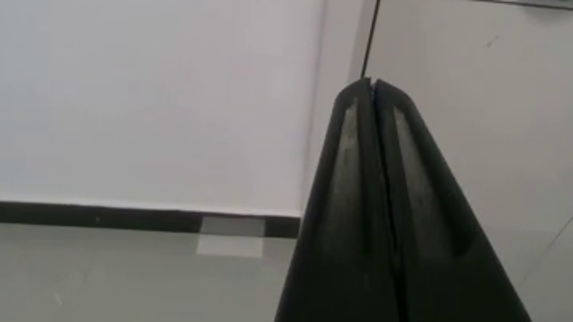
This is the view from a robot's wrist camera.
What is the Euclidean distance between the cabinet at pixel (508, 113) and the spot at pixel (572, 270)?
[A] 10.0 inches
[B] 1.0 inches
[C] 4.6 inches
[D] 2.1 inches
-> A
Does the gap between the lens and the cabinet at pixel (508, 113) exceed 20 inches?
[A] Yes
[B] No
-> B
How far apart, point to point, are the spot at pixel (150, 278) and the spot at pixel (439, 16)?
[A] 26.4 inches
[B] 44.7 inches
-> A
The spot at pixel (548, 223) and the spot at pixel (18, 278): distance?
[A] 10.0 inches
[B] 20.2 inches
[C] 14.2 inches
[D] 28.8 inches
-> D
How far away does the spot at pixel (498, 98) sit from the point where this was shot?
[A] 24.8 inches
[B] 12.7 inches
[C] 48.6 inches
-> B
